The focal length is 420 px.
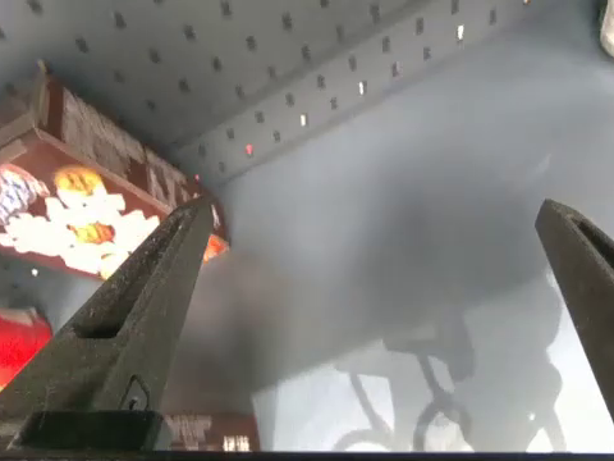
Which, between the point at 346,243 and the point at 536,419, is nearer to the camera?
the point at 536,419

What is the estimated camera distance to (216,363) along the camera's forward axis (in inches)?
11.12

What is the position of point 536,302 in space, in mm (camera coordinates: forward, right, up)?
(217, 124, -39)

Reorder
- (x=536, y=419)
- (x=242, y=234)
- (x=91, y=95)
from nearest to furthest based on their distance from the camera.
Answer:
(x=536, y=419) → (x=91, y=95) → (x=242, y=234)

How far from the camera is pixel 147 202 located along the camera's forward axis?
24.9cm

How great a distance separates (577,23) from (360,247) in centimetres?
20.8

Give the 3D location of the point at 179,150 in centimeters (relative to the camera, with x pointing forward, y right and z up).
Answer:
(30.2, -8.7, 5.6)

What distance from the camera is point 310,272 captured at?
0.280 meters

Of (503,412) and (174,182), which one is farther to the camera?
(174,182)

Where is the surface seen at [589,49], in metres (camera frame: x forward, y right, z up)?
(0.257, 0.182, 0.117)

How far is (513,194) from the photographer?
0.800 ft

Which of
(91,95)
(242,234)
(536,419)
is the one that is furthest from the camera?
(242,234)

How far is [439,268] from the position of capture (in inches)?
9.68

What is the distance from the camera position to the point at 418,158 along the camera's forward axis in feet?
0.917

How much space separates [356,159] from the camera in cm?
30.0

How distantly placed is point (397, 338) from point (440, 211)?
0.271 feet

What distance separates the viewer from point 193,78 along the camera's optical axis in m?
0.259

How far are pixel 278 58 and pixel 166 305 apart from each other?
207 mm

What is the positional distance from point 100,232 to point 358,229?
155 millimetres

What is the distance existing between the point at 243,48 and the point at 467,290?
0.191 m

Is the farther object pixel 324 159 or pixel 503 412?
pixel 324 159

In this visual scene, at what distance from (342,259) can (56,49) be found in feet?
0.630

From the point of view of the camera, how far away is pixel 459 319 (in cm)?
23.0
